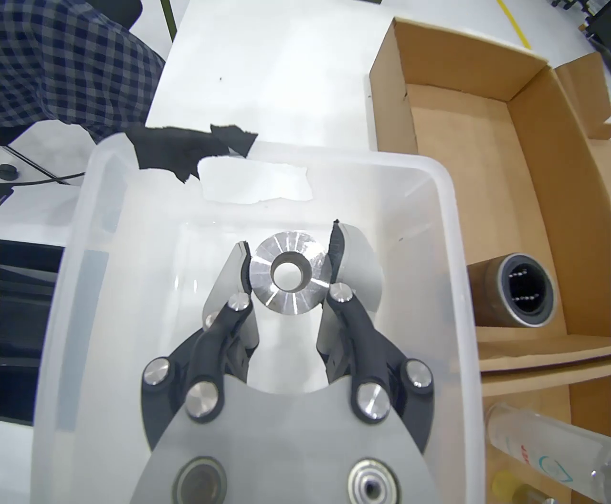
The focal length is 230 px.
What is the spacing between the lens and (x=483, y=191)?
0.802ft

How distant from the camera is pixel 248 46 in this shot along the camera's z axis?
27.2 centimetres

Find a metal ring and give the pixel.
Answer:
[287,306]

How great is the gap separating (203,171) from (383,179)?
11.1 centimetres

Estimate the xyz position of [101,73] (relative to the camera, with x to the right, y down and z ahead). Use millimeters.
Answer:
(-282, -241, 298)

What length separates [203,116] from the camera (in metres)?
0.237

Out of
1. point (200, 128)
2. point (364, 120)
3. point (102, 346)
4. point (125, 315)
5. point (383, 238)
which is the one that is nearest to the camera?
point (102, 346)

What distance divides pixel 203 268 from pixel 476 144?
33.6 centimetres

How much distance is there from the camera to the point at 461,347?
105mm

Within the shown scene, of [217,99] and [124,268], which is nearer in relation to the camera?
[124,268]

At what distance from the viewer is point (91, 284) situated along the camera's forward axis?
0.110 metres

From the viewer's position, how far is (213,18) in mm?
279

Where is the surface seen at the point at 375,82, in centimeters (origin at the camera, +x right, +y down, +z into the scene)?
(8.8, -18.3, 25.3)

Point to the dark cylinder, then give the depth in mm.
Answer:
[510, 296], 141 mm

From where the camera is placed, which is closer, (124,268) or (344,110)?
(124,268)

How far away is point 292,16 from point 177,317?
1.303 feet

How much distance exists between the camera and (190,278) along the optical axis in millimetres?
191

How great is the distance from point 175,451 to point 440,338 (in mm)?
125

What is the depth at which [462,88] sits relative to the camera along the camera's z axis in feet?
0.906

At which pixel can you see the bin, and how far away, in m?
(449,201), 0.124 m
